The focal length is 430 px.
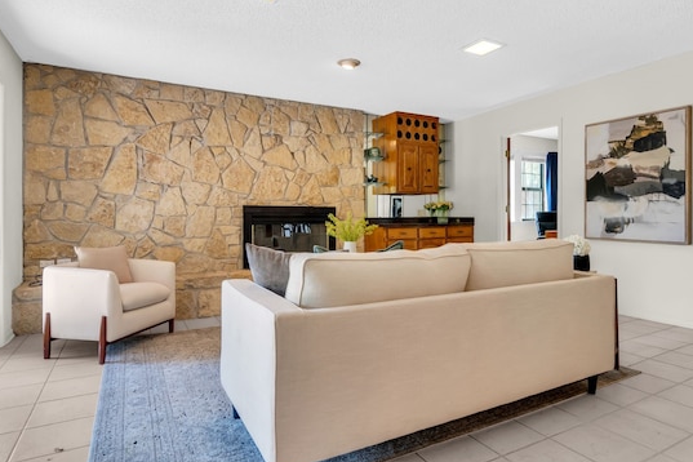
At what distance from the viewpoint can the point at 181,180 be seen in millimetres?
4712

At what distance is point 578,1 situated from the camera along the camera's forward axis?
2783 millimetres

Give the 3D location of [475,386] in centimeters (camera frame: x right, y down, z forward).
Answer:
(56, 67, 183)

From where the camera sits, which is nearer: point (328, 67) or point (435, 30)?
point (435, 30)

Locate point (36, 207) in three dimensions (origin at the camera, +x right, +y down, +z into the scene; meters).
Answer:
(-2.93, -0.23, 4.09)

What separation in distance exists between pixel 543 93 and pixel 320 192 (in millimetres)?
2884

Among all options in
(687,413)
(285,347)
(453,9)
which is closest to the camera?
(285,347)

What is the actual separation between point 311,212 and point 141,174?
77.4 inches

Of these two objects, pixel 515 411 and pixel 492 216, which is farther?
pixel 492 216

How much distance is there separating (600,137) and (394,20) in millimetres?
2620

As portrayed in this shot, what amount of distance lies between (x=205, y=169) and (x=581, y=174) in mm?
4096

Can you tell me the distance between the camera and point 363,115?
19.1ft

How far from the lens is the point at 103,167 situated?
4.37m

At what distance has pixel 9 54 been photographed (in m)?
3.58

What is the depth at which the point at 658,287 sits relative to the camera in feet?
12.9

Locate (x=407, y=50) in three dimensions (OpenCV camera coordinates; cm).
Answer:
(52, -153, 365)

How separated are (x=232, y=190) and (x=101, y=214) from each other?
135 centimetres

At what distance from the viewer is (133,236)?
4.51m

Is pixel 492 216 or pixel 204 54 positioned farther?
pixel 492 216

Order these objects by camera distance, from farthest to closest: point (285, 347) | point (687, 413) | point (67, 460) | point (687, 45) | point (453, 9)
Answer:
point (687, 45) > point (453, 9) > point (687, 413) > point (67, 460) > point (285, 347)

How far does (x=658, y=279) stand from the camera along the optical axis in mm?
3921

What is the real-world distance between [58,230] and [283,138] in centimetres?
253

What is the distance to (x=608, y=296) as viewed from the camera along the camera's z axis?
2319mm
